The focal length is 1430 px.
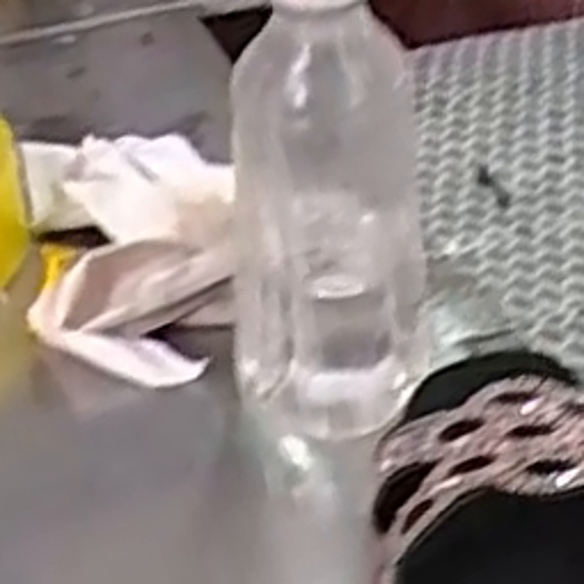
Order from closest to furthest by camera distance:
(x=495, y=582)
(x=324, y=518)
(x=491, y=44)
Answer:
(x=495, y=582) → (x=324, y=518) → (x=491, y=44)

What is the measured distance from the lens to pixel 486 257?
25.68 inches

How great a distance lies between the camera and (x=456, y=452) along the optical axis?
1.375 feet

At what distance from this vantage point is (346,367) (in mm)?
502

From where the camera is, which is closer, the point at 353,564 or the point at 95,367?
the point at 353,564

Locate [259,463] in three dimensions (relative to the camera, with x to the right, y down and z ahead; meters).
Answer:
(-0.011, 0.060, 0.498)

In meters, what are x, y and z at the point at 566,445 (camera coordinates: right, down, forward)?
(0.079, 0.044, 0.406)

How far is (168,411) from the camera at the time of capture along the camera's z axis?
0.528m

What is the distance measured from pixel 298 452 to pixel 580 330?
162 millimetres

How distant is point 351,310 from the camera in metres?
0.505

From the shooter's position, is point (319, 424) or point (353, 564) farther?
point (319, 424)

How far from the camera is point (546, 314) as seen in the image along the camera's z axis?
612mm

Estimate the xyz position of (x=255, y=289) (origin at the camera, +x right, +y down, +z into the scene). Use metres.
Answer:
(-0.013, -0.001, 0.502)

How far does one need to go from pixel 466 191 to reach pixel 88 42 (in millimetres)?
219

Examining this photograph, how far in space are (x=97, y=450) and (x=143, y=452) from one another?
0.058 feet

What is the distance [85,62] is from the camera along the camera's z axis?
736 mm

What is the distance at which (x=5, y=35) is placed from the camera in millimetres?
785

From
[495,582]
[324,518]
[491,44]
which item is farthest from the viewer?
[491,44]

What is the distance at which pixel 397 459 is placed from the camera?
0.440m

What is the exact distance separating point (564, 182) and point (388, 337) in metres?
0.227

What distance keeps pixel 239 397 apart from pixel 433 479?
0.124 metres

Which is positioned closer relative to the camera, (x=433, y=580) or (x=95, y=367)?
(x=433, y=580)
